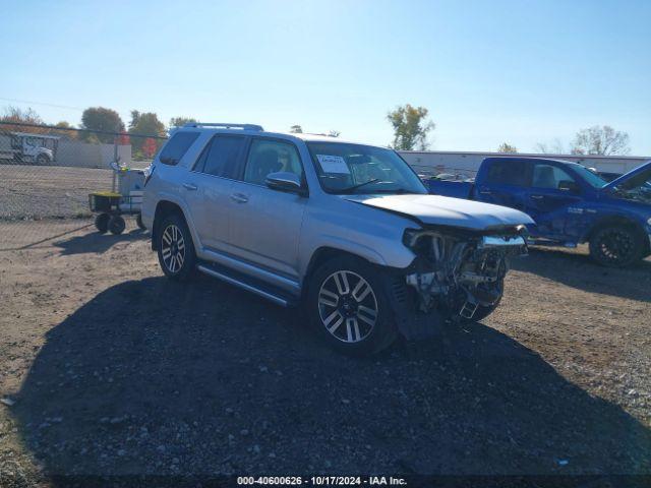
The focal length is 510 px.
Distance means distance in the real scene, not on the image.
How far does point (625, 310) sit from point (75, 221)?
10.9 metres

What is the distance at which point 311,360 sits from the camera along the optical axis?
4406 millimetres

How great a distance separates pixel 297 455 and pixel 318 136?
3.61 meters

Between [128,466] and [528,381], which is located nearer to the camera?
[128,466]

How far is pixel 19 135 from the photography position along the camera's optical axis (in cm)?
3284

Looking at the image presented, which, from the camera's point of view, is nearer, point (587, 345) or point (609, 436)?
point (609, 436)

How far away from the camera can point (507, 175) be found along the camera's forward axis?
36.3ft

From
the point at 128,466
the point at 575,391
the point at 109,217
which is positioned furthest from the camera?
the point at 109,217

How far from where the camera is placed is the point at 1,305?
5.44 meters

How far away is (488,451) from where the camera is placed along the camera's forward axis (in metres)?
3.24

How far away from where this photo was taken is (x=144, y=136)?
1290cm

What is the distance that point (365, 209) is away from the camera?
444cm

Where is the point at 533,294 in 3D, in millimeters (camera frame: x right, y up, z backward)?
(2980, -721, -7332)

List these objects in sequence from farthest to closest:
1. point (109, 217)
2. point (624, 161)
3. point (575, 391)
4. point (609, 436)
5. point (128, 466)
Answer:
point (624, 161), point (109, 217), point (575, 391), point (609, 436), point (128, 466)

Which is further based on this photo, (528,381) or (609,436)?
(528,381)

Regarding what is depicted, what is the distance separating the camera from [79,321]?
5066 millimetres

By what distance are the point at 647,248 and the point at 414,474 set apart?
8.40 m

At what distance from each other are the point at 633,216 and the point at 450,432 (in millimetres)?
7964

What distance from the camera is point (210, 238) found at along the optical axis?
5945 mm

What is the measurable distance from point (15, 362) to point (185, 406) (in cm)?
160

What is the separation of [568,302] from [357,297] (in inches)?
157

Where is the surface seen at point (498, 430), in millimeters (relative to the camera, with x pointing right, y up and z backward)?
(1186, -1276, -3500)

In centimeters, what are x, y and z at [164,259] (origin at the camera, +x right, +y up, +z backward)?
(-212, -21, -673)
